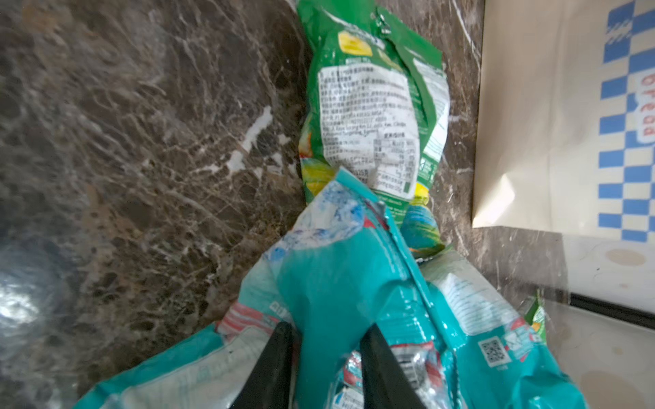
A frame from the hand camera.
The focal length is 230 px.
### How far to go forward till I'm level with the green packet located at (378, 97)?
Looks like 57 millimeters.

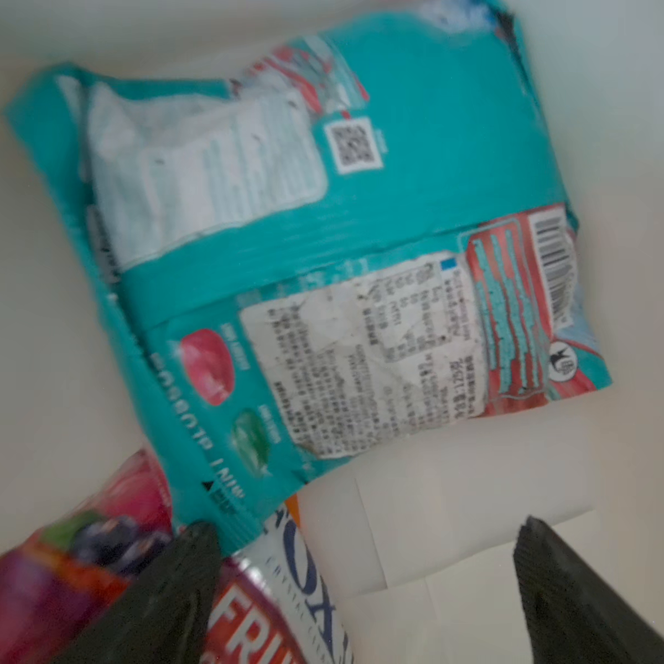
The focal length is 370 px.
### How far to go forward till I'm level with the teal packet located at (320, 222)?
Looks like 19 millimeters.

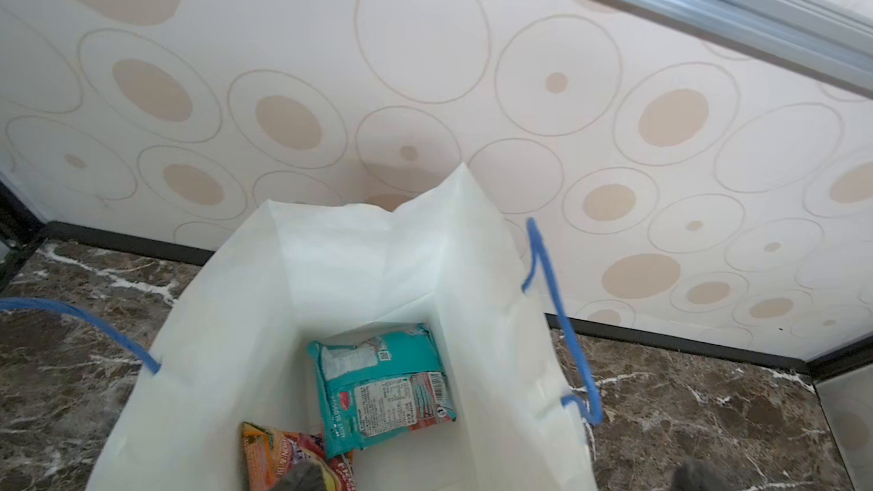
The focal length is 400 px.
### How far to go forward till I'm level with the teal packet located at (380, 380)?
Looks like 257 millimeters.

